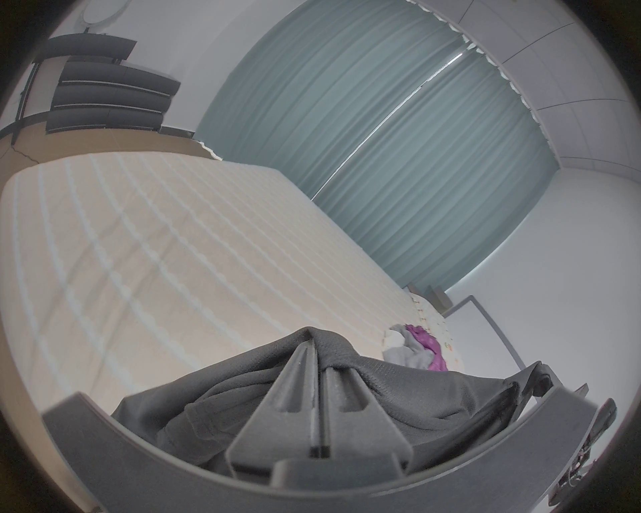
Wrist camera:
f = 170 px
What's the 3D distance the spot at pixel (425, 253) to the spot at pixel (400, 194)? Measure in m. Digits only.
0.63

From the camera's point of view, which is nearer: the spot at pixel (208, 236) or the spot at pixel (292, 116)?
spot at pixel (208, 236)

Judging from the image, how far is the spot at pixel (424, 353) from the spot at pixel (292, 116)? Measure in m. Digits only.
1.90

Give an estimate of the distance between the spot at pixel (341, 128) and the spot at pixel (208, 236). Measure in m. Digits only.
1.47

Compute the depth of the spot at pixel (424, 353) in camera coordinates. Measure in m. Digits only.
0.48

